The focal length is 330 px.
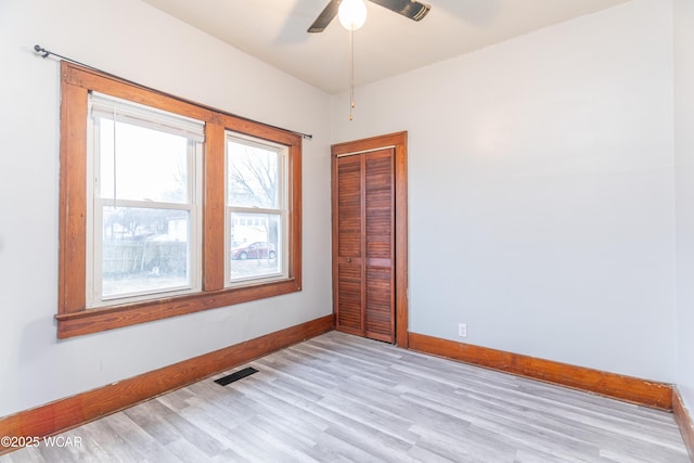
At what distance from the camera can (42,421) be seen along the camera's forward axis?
1.94m

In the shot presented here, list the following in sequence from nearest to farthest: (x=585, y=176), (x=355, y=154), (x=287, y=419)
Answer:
(x=287, y=419), (x=585, y=176), (x=355, y=154)

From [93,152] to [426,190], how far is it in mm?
2775

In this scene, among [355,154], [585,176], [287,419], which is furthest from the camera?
[355,154]

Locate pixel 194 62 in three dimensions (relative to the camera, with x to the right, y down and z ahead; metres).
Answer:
(-1.27, -1.41, 2.71)

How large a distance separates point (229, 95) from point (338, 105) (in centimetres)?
148

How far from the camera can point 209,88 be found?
111 inches

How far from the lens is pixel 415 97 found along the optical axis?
342 centimetres

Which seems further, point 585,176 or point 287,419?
point 585,176

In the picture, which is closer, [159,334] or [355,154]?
[159,334]

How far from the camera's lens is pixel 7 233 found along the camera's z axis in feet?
6.09

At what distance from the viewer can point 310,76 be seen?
3.58 meters

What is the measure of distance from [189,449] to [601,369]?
2.89m

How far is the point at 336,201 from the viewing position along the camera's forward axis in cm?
400

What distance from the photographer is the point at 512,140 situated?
9.39 ft

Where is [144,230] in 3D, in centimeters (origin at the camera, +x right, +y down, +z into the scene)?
(-154, -1, 248)

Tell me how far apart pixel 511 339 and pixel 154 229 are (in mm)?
3108

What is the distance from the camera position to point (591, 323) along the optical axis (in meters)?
2.51

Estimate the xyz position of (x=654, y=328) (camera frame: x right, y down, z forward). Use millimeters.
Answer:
(2163, 679, 2295)

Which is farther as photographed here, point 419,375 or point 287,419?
point 419,375

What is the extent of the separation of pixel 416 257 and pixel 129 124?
273 cm

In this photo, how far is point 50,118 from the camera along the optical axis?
2.00 m

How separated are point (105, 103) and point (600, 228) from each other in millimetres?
3695
